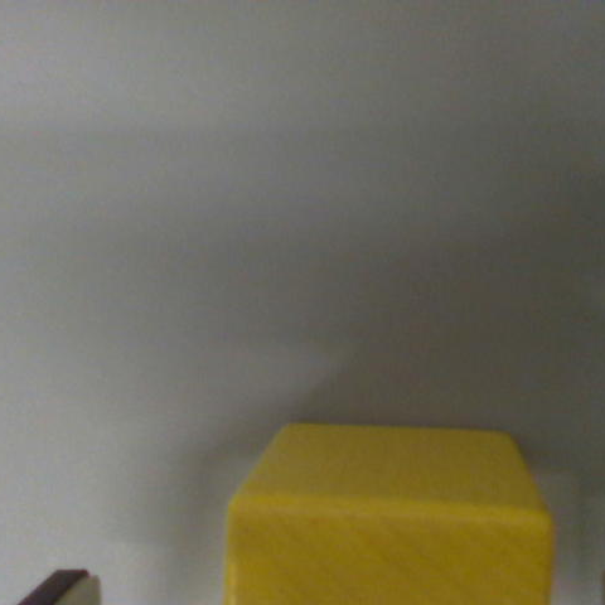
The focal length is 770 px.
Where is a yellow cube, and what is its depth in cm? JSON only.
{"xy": [358, 516], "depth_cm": 10.4}
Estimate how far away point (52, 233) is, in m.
0.143
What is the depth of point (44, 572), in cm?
15.0
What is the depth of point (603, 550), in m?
0.143
